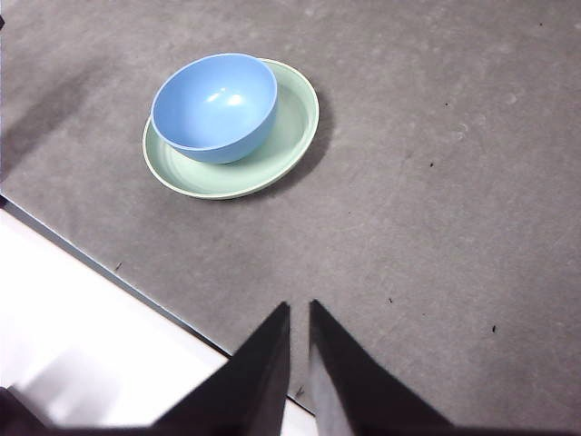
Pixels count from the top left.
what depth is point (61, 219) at The camera is separated from point (61, 219) by 0.452 metres.
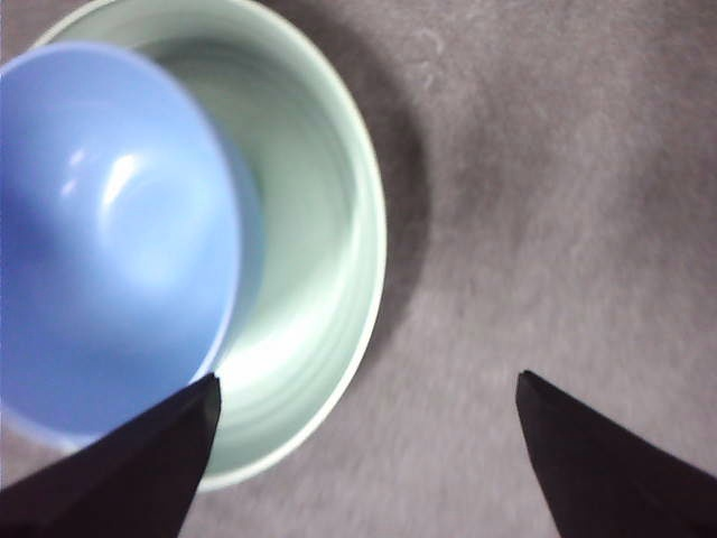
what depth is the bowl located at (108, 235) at The camera is separated from the bowl located at (108, 235) by 0.239 metres.
